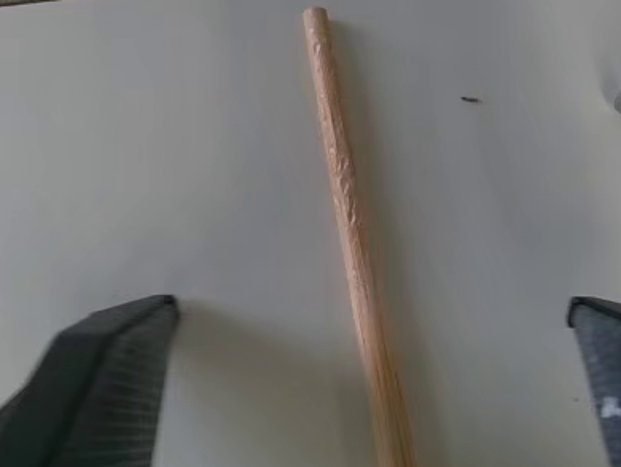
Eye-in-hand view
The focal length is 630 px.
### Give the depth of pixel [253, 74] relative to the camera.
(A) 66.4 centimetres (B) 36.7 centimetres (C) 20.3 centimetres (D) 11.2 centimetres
(D) 11.2 centimetres

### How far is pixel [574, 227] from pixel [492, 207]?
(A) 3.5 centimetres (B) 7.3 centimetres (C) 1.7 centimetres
(C) 1.7 centimetres

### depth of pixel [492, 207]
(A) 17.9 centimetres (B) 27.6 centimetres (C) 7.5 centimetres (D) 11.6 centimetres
(D) 11.6 centimetres

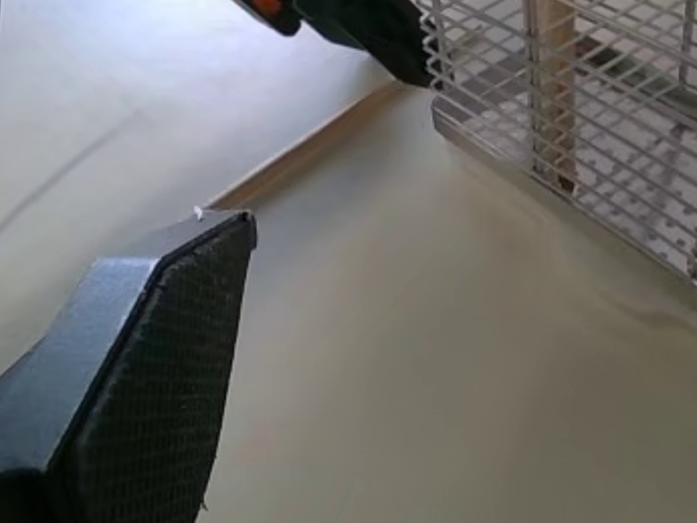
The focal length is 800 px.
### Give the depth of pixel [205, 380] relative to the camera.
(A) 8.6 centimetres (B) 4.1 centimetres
(A) 8.6 centimetres

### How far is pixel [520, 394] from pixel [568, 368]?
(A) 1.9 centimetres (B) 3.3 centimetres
(A) 1.9 centimetres

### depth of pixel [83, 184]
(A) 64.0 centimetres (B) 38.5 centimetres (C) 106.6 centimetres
(B) 38.5 centimetres

